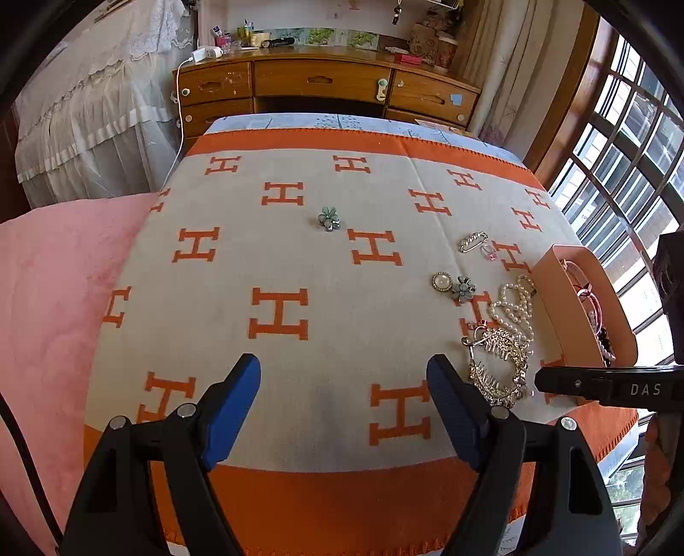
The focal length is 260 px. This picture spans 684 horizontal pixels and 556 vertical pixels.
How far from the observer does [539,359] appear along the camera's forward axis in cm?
19.8

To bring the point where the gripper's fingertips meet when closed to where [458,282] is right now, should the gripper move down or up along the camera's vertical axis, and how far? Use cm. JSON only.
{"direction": "up", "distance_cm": 4.2}

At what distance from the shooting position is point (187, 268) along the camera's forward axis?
213 millimetres

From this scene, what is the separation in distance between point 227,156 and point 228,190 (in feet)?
0.290

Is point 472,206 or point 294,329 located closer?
point 294,329

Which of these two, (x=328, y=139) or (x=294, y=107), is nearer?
(x=328, y=139)

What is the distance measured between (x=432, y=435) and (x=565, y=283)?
0.680 feet

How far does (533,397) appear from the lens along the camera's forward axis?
177 millimetres

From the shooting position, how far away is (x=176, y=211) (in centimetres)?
25.1

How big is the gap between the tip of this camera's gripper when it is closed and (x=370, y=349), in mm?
67

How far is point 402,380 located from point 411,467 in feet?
0.218

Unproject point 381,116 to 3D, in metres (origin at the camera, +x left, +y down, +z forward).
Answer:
(-0.160, -0.662, 0.842)

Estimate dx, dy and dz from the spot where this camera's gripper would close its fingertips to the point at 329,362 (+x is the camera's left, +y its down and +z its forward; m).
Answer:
(0.007, 0.018, 0.054)

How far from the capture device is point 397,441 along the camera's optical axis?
158 millimetres

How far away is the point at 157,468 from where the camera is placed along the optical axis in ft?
0.400

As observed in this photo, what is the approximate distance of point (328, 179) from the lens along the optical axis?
0.299m

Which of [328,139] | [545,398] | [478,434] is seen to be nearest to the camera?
[478,434]

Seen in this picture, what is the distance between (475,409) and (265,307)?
0.168 m

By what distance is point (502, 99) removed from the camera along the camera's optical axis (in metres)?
0.649

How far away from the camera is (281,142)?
13.49 inches

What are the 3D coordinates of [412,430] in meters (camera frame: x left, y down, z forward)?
(-0.051, 0.100, 0.163)

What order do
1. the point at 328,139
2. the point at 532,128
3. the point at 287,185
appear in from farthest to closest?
the point at 532,128 > the point at 328,139 > the point at 287,185

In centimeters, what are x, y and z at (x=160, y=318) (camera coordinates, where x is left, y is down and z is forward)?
(15.3, 2.4, 18.5)

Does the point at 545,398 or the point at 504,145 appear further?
the point at 504,145

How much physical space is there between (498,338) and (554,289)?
103 millimetres

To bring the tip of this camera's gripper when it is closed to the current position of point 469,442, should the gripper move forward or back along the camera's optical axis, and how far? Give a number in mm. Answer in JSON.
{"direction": "back", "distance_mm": 64}

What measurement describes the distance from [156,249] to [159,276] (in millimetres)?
39
